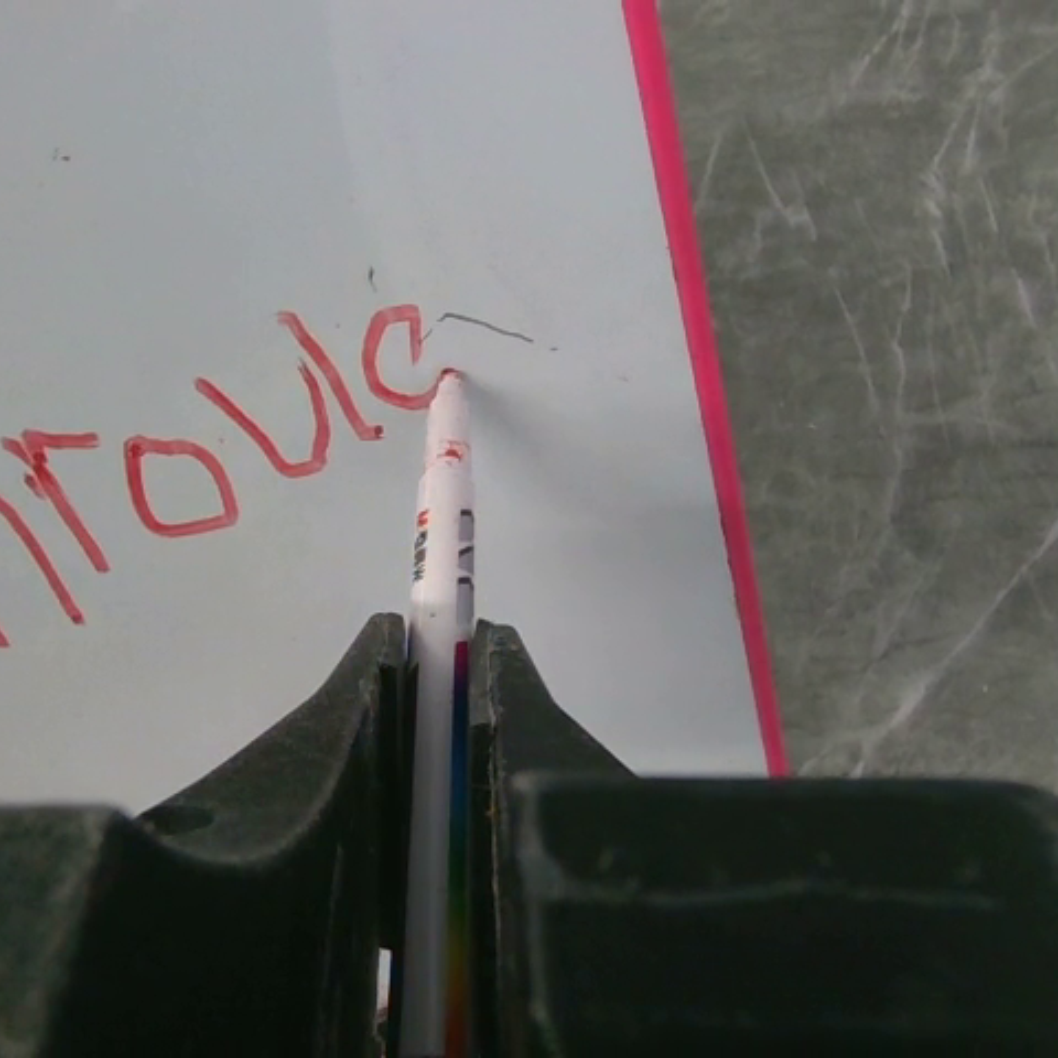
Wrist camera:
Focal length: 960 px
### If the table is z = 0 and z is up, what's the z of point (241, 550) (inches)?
about 6.9 inches

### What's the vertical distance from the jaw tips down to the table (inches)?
about 8.5 inches

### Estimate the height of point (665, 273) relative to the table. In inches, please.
about 7.7 inches

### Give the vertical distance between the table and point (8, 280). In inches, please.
about 8.9 inches

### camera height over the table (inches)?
about 14.3 inches

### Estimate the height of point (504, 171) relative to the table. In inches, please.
about 8.6 inches

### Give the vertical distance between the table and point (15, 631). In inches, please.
about 6.9 inches

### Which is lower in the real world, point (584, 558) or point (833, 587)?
point (833, 587)

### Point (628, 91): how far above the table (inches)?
about 8.8 inches

